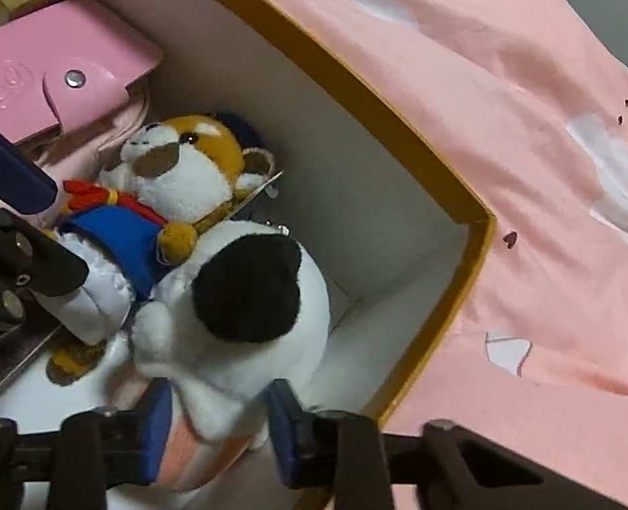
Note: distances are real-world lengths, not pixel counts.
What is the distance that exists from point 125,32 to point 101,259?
0.392ft

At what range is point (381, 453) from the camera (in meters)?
0.084

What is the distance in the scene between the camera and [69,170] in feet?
0.653

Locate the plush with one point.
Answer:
(258,302)

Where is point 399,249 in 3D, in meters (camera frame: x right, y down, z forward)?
(0.039, -0.003, 0.228)

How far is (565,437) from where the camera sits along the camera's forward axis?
0.228 m

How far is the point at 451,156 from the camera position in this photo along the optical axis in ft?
1.138

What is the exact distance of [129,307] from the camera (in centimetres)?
18.9

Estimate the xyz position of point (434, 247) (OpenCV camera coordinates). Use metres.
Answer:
(0.052, -0.003, 0.213)

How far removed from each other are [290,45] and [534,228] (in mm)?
261

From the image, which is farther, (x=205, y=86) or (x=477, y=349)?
(x=477, y=349)

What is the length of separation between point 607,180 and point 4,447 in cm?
54.2

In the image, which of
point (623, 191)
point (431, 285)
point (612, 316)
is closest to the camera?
point (431, 285)

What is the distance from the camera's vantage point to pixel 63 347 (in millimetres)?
191

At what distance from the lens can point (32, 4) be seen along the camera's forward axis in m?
0.200

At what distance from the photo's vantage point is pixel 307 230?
0.258 meters

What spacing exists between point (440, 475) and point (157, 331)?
0.401 feet

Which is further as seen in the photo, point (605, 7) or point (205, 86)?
point (605, 7)
